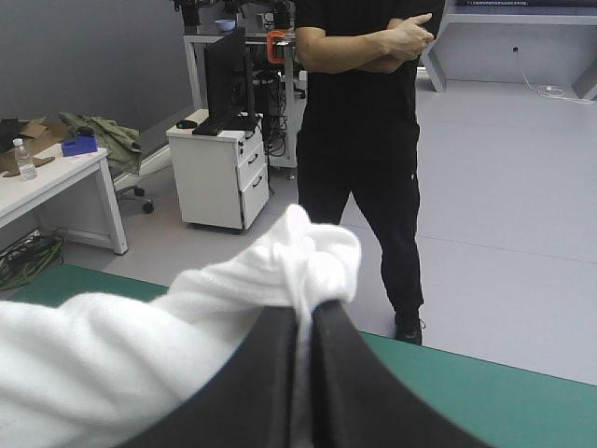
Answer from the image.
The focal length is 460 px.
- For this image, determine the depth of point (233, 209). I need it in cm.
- About 259.4 cm
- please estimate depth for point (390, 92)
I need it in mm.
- About 1303 mm
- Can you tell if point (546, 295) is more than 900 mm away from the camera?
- Yes
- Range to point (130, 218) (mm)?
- About 2748 mm
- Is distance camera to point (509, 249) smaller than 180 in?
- Yes
